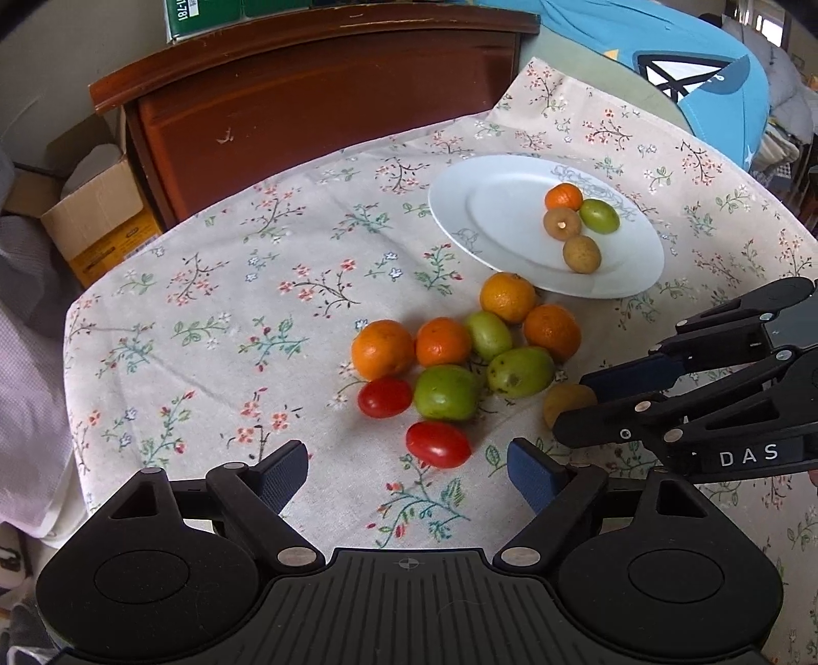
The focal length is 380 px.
Prompt: If the robot picked up the red tomato-like fruit at (438, 444) and carried it to the white plate at (486, 204), would that object end up farther from the camera or closer to it than where it started? Answer in JSON.
Response: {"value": "farther"}

Prompt: Looking at this image, is the red tomato-like fruit at (438, 444) narrow enough for a gripper whose fingers open to 0.3 inches? Answer in JSON.
Response: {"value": false}

Prompt: Compared to the red tomato-like fruit at (438, 444), which way vertically is the white plate at (486, 204) in the image, down or up? Answer in JSON.
Response: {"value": "up"}

